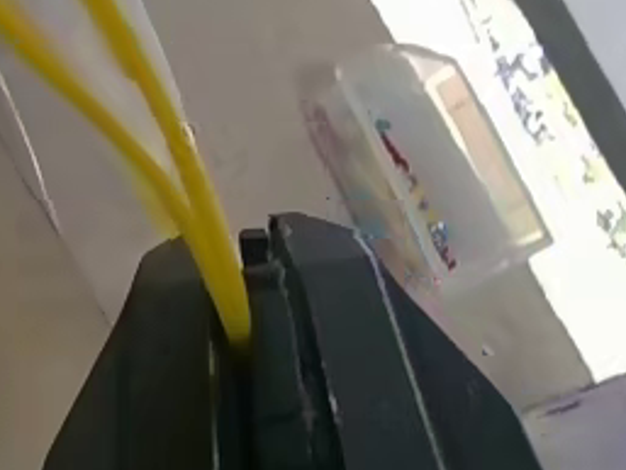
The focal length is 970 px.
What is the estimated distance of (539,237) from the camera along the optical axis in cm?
43.1

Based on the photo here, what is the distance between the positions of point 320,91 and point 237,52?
61 millimetres

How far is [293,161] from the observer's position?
35.8cm

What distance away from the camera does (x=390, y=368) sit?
7.0cm

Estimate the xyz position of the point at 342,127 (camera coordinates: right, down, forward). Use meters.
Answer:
(0.011, -0.042, 0.381)

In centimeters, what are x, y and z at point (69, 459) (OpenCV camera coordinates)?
(-1.7, 1.6, 6.7)

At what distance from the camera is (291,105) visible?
37.9 centimetres

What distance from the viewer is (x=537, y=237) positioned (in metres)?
0.431

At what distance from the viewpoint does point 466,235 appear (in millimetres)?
421

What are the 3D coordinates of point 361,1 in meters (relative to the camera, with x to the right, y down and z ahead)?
(0.027, -0.130, 0.538)

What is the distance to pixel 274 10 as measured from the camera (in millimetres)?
408

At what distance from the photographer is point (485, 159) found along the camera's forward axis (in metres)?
0.442

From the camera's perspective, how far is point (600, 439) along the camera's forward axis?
1.188 feet
